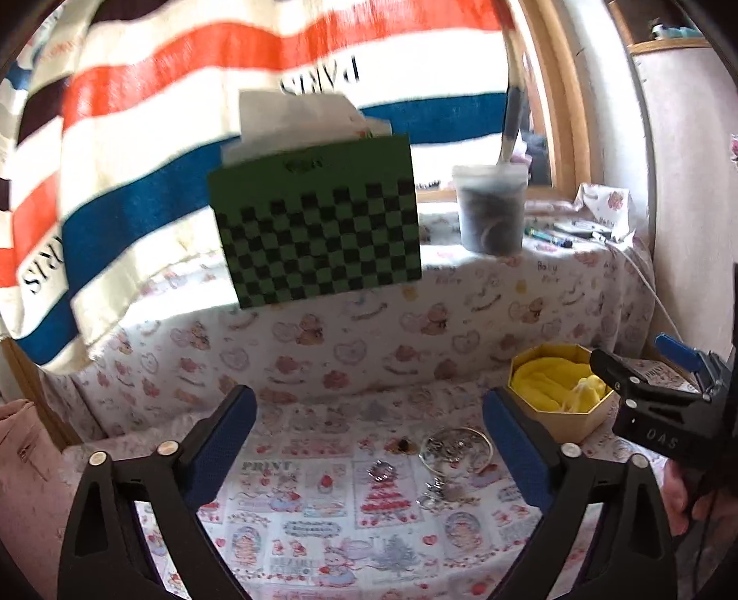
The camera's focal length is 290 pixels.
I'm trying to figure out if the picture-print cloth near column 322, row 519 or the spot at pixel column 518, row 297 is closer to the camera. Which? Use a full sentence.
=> Looking at the picture-print cloth near column 322, row 519 and the spot at pixel column 518, row 297, the camera sits closer to the picture-print cloth near column 322, row 519.
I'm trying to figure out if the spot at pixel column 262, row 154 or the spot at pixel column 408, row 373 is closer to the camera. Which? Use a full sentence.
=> Looking at the spot at pixel column 262, row 154 and the spot at pixel column 408, row 373, the camera sits closer to the spot at pixel column 262, row 154.
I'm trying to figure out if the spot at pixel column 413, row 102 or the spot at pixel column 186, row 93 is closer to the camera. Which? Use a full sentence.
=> Looking at the spot at pixel column 413, row 102 and the spot at pixel column 186, row 93, the camera sits closer to the spot at pixel column 186, row 93.
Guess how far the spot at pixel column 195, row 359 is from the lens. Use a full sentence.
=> The estimated depth of the spot at pixel column 195, row 359 from the camera is 292 millimeters.
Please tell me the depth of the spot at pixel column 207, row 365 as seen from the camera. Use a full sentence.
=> The scene depth at the spot at pixel column 207, row 365 is 296 millimeters.
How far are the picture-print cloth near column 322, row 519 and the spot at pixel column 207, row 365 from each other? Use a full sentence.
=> A string stretched from the picture-print cloth near column 322, row 519 to the spot at pixel column 207, row 365 would measure 217 millimeters.
